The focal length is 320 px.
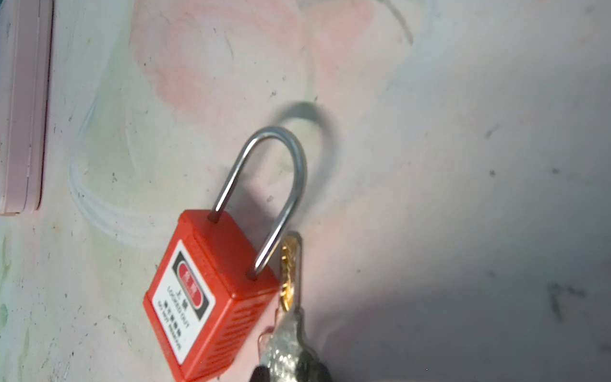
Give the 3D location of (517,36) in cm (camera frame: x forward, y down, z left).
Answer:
(7.4, -3.1, -4.6)

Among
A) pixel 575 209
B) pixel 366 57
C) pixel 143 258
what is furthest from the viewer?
pixel 143 258

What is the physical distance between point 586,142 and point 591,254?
20mm

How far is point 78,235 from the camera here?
229 millimetres

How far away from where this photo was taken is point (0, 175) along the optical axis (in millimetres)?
275

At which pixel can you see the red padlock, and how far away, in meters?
[210,309], 0.099 meters

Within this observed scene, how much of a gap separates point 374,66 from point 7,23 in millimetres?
367

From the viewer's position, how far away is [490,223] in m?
0.074

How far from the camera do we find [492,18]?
3.03 inches

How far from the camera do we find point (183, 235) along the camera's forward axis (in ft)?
0.361

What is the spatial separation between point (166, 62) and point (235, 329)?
0.131 meters

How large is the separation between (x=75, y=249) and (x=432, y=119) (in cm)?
25.8

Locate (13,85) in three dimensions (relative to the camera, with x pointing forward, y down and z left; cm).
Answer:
(27.4, -8.8, 26.1)

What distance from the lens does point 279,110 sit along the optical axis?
4.50 inches

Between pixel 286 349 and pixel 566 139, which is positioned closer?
pixel 566 139

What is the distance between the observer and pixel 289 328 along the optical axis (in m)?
0.103

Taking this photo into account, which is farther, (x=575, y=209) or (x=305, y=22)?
(x=305, y=22)

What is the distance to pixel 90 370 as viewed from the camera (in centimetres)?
20.2
